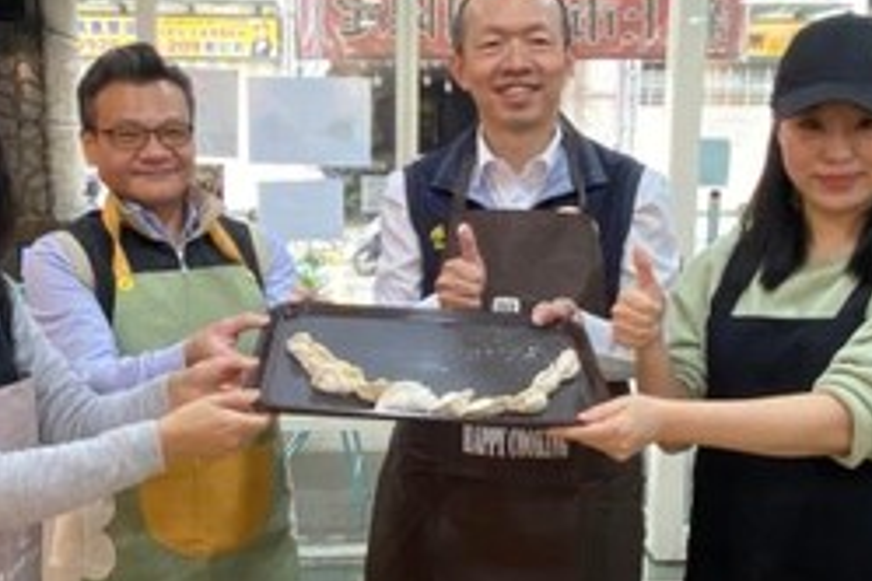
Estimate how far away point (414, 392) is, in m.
1.464
